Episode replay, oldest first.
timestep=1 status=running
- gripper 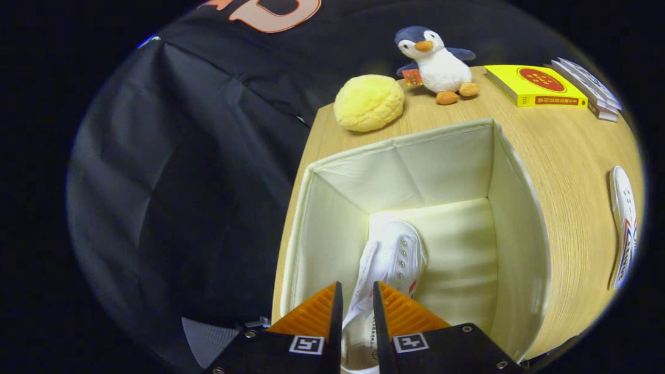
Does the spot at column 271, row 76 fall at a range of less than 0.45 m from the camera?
nope

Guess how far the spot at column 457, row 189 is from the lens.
0.203 m

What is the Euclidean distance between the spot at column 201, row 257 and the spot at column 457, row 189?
0.855 m

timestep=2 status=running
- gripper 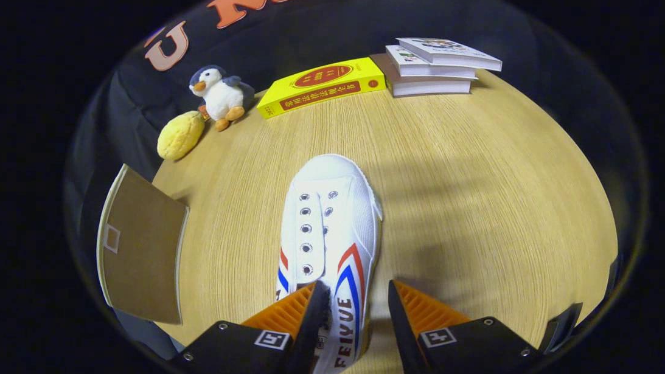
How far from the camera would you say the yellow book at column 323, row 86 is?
0.338 m

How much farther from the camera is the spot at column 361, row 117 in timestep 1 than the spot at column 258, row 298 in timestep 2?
0.183 m

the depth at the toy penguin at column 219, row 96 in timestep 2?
0.398 m

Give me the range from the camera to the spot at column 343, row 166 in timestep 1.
0.189 m

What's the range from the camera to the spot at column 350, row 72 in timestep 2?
0.354 m

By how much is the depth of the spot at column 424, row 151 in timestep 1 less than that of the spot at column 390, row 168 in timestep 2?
0.073 m

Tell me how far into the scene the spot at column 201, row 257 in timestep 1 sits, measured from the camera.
0.624 m

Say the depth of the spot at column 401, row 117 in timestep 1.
0.393 m

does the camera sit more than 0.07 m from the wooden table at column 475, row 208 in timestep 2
yep

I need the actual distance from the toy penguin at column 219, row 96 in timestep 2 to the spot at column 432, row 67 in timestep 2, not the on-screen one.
0.476 m

